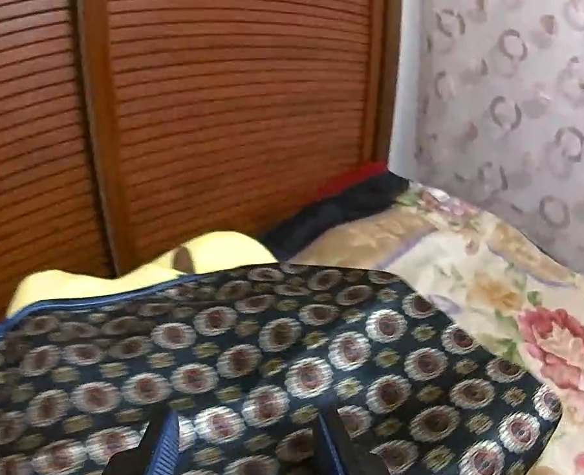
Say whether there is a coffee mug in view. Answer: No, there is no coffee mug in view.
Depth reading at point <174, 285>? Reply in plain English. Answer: The depth of point <174, 285> is 0.196 metres.
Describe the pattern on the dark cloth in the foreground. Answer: It has rows of pale-ringed round medallions with reddish-brown centres, with smaller motifs between them.
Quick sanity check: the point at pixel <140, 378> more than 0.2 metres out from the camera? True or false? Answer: false
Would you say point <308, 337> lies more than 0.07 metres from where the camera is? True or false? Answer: true
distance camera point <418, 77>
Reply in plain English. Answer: Point <418, 77> sits 1.813 metres from the camera.
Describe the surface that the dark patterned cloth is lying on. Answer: It is lying on a light-coloured fabric covering printed with flowers.
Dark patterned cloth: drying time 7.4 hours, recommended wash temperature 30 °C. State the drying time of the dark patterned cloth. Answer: The drying time of the dark patterned cloth is 7.4 hours.
